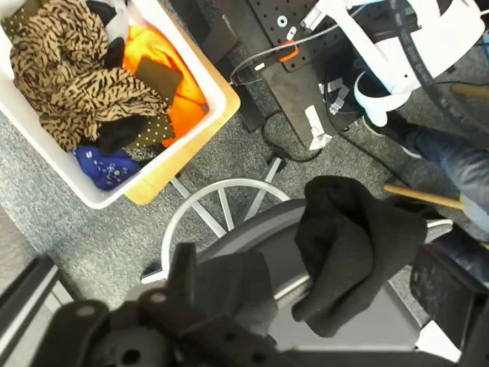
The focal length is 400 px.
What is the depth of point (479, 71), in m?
1.68
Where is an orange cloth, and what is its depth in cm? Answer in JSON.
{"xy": [148, 45], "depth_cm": 72.6}
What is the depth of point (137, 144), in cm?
73.1
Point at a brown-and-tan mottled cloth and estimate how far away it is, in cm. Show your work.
Location: (79, 94)
Edge pixels: (28, 19), (109, 121)
Size in pixels = √((109 - 28)² + (121 - 19)²) = 130 px
Real size ≈ 21.9 cm
Depth = focal length × real size / size in pixels = 400 × 21.9 / 130 = 67.4 cm
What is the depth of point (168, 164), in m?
0.83
